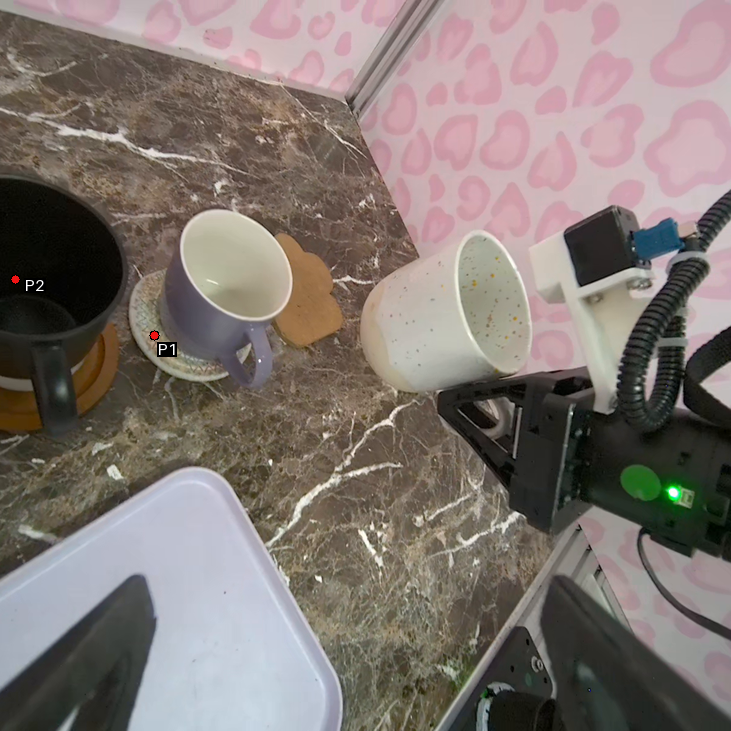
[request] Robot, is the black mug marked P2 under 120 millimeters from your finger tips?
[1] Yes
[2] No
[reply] 2
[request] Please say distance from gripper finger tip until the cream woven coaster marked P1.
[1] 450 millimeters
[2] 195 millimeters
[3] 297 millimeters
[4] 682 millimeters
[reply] 3
